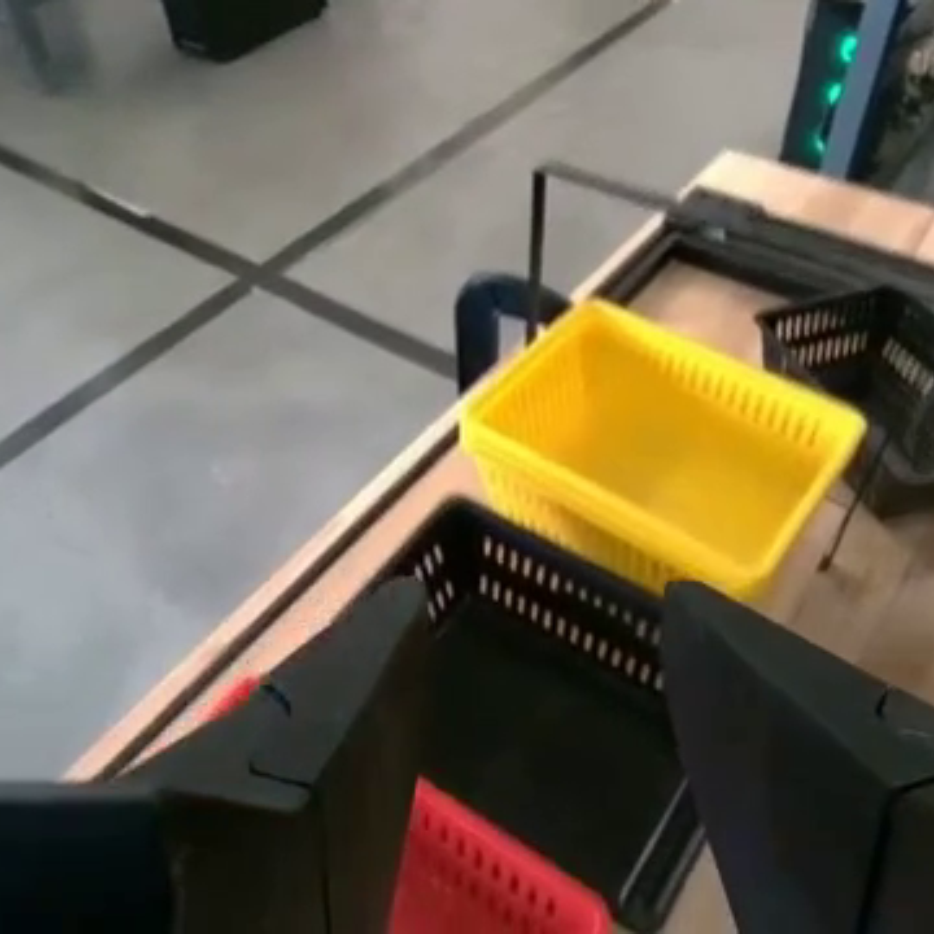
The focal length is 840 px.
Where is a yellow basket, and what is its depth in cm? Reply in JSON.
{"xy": [652, 450], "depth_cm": 46.5}
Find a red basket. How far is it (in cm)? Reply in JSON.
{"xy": [481, 886], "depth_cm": 30.8}
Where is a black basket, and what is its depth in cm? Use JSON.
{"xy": [854, 341], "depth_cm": 58.4}
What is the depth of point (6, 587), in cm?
154.6
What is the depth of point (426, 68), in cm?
304.4
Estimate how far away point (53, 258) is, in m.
2.269
